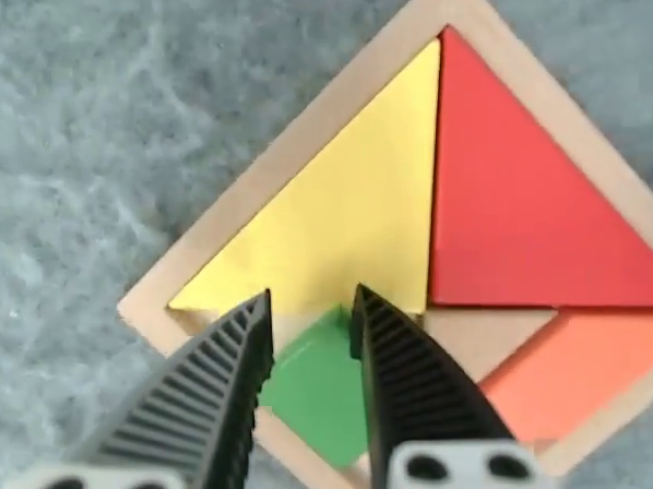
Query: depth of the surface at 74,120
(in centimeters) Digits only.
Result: 12.3
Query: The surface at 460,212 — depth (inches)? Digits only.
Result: 4.8
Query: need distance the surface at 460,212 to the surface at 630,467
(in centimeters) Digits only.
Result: 9.2
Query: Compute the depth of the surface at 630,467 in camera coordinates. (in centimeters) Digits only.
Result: 14.3
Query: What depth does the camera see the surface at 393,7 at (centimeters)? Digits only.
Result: 11.6
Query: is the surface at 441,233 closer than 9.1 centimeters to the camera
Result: no
